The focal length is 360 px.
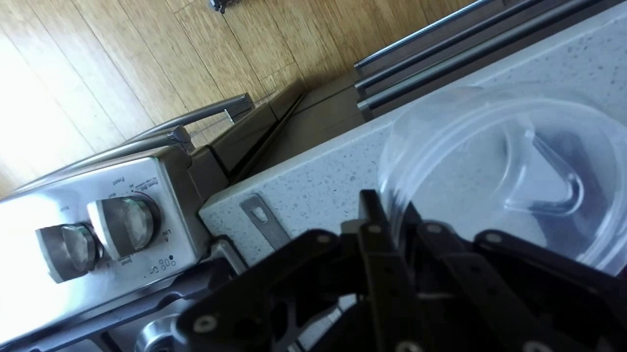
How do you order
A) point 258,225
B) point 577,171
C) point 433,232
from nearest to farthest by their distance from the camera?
point 433,232
point 577,171
point 258,225

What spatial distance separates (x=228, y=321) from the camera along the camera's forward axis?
0.085m

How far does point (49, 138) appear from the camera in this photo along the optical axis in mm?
1353

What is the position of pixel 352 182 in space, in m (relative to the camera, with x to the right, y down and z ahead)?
(0.032, 0.005, 0.312)

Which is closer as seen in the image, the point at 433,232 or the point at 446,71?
the point at 433,232

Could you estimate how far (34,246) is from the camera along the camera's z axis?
356 mm

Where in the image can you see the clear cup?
[510, 180]

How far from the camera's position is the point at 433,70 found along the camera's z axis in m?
0.346

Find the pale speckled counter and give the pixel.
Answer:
(314,195)

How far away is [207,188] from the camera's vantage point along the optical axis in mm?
374

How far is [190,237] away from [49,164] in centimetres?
141.5

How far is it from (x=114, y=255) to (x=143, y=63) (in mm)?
1095

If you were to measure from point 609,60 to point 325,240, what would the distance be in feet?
0.900

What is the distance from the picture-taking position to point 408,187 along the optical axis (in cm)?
15.1

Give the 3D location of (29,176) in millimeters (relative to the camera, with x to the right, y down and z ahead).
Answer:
(-1135, -2, 1422)

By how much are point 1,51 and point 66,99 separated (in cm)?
25.4

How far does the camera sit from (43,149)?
1.373 metres

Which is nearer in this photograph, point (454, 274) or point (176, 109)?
point (454, 274)

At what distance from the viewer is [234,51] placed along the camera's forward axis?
1.153 meters
